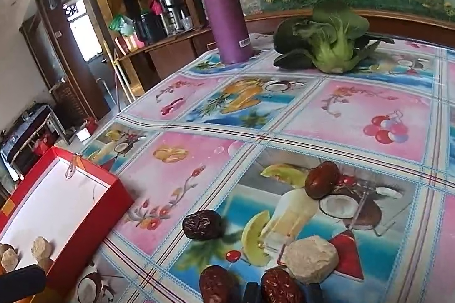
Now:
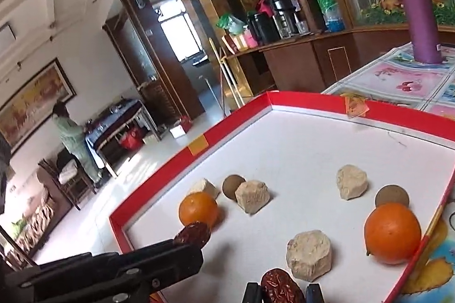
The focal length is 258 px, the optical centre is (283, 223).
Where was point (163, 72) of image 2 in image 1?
[70, 74]
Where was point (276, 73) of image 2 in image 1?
[161, 72]
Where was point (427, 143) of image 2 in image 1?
hidden
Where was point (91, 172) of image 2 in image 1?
[8, 185]
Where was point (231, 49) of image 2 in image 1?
[123, 50]
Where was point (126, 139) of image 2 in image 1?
[38, 146]
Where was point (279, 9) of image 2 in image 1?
[168, 6]
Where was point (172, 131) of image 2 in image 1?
[79, 134]
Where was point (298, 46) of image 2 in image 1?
[179, 44]
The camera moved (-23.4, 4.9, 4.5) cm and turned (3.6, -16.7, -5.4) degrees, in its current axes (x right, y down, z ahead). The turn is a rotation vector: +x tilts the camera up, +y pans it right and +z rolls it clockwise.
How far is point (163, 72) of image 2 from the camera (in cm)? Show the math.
Same point in image 1: (70, 74)
Lens distortion: too large to triangulate
Depth ≈ 277.1 cm
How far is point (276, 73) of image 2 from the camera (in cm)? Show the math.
Same point in image 1: (161, 72)
Lens distortion: too large to triangulate
Depth ≈ 151.6 cm
